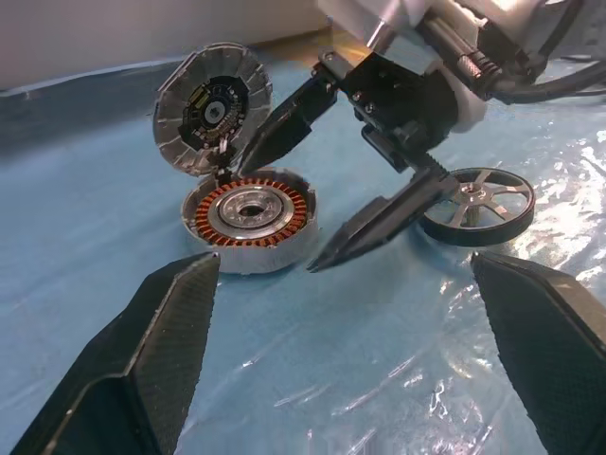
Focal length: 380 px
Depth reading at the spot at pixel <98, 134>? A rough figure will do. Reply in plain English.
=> Depth: 41 cm.
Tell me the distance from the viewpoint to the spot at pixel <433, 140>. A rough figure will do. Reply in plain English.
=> 18 cm.
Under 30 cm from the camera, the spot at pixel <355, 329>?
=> yes
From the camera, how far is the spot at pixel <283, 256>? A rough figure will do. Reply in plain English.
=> The depth is 24 cm.
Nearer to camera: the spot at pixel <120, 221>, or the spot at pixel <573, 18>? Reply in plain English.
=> The spot at pixel <573, 18>.
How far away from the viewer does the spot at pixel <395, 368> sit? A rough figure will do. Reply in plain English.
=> I'd estimate 19 cm.
